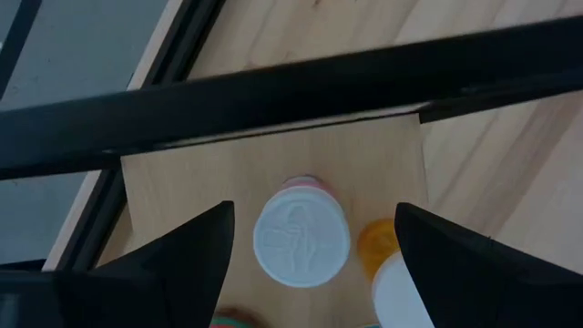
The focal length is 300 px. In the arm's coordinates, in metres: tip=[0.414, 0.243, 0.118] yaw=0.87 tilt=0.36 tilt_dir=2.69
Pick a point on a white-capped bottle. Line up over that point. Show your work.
White-capped bottle: pixel (301, 239)
Spot straight below the gripper: (321, 215)
Error right in the picture ≈ -0.008 m
Error up in the picture ≈ -0.009 m
Picture right, in the arm's axes = (cos(yaw), sin(yaw)) = (cos(0.87), sin(0.87)) = (0.645, 0.764)
Picture up, in the arm's axes = (-sin(yaw), cos(yaw)) = (-0.764, 0.645)
Move = error right · picture right + error up · picture up = -0.008 · (0.645, 0.764) + (-0.009) · (-0.764, 0.645) = (0.002, -0.012) m
Target = tip + move = (0.414, 0.243) + (0.002, -0.012) = (0.416, 0.231) m
Distance to move = √(0.002² + (-0.012)²) = 0.012 m
Lined up before moving (within 0.02 m)? 0.012 < 0.02, so yes
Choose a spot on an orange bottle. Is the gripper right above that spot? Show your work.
Orange bottle: pixel (375, 239)
Spot straight below the gripper: (321, 215)
Error right in the picture ≈ 0.031 m
Error up in the picture ≈ -0.023 m
Picture right, in the arm's axes = (cos(yaw), sin(yaw)) = (cos(0.87), sin(0.87)) = (0.645, 0.764)
Picture up, in the arm's axes = (-sin(yaw), cos(yaw)) = (-0.764, 0.645)
Move = error right · picture right + error up · picture up = 0.031 · (0.645, 0.764) + (-0.023) · (-0.764, 0.645) = (0.038, 0.009) m
Target = tip + move = (0.414, 0.243) + (0.038, 0.009) = (0.452, 0.252) m
Distance to move = √(0.038² + 0.009²) = 0.039 m
Lined up (within 0.02 m)? 0.039 ≥ 0.02, so no
